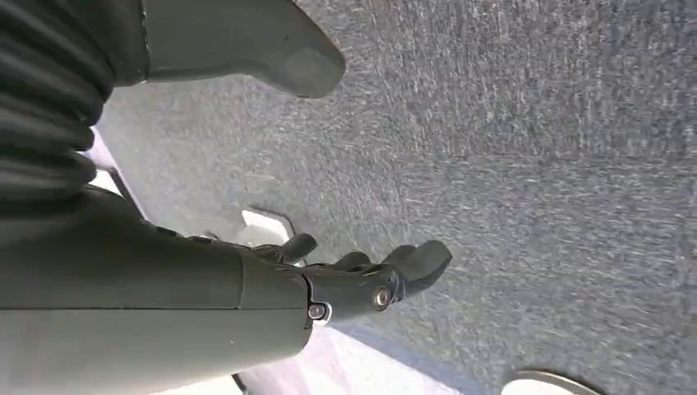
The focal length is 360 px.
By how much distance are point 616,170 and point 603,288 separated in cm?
23.9

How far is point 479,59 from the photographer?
0.575 metres

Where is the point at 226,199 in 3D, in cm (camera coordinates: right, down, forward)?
(-51.1, -0.2, 148.1)

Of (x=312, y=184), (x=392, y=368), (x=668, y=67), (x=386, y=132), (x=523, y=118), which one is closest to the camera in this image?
(x=668, y=67)

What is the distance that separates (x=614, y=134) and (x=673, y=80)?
9.0 cm

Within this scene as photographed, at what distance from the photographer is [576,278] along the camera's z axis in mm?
663

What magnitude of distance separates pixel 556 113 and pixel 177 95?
1260mm

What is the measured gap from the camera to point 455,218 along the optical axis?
2.534 feet

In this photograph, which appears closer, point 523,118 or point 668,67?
point 668,67

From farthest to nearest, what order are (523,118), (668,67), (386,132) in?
(386,132), (523,118), (668,67)

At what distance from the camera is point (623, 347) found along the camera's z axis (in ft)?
2.212

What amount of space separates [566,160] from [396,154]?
1.087ft

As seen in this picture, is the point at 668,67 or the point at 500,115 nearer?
the point at 668,67

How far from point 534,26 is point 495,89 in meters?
0.106

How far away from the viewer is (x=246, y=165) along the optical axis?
1.238 metres

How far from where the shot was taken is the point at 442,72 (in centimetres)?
62.5

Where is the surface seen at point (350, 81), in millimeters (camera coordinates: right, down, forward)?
(3, -257, 767)

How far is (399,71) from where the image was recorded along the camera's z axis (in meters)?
0.681

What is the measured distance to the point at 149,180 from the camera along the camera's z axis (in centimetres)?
204.9

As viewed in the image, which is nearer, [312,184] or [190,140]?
[312,184]

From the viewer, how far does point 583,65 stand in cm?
49.2

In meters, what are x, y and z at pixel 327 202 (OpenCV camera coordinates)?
(-0.063, 0.008, 1.045)

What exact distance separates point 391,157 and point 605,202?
1.335 ft
